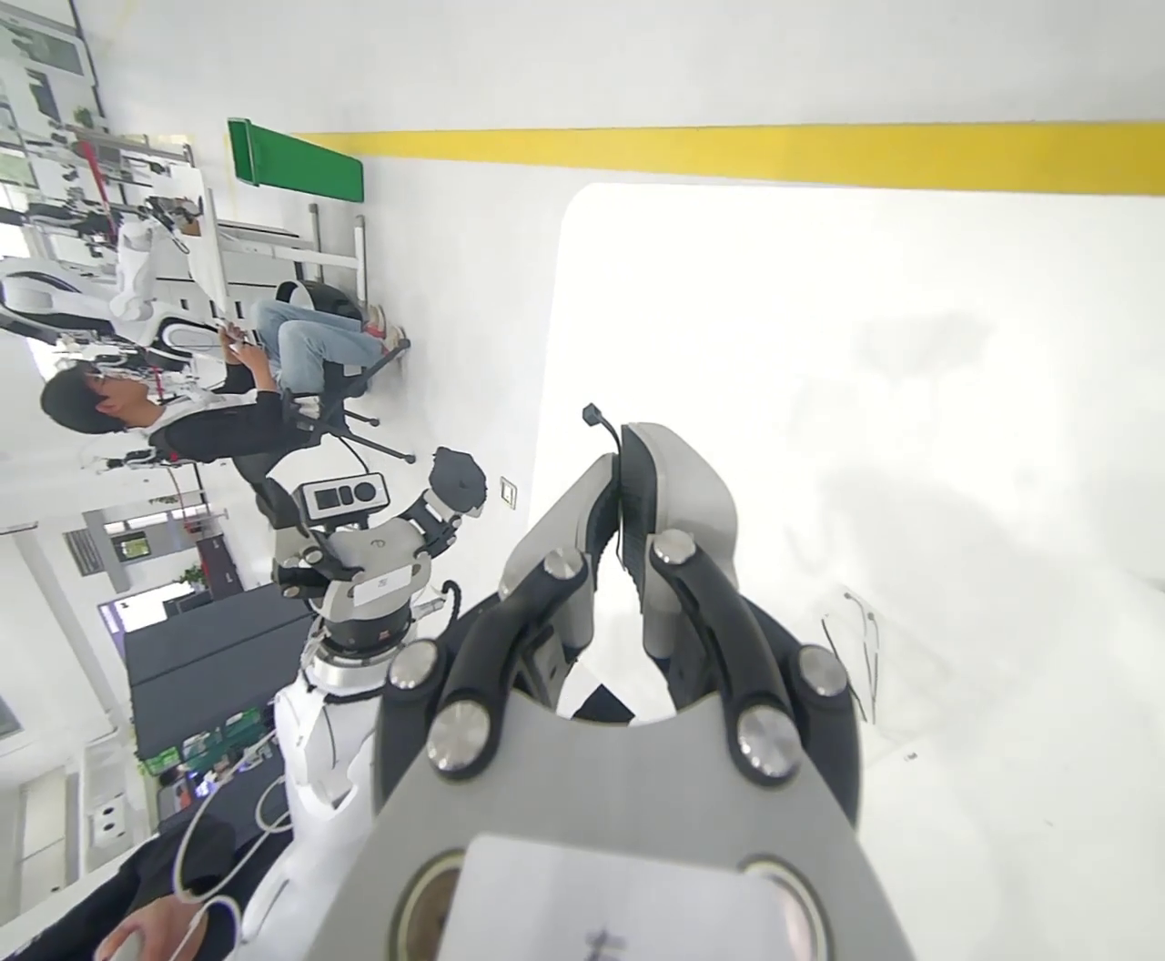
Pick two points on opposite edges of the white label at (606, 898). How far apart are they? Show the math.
Real size ≈ 3.7 cm
Edges: (453, 898), (795, 898)
Size in pixels = 795 - 453 = 342 px
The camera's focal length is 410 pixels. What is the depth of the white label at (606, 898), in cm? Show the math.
Depth = focal length · real size / size in pixels = 410 · 3.7 / 342 = 4.4 cm
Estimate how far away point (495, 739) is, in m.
0.06
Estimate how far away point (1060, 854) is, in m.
0.27
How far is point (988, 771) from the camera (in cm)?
28.6
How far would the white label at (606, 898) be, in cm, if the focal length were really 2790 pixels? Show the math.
Depth = focal length · real size / size in pixels = 2790 · 3.7 / 342 = 30.2 cm
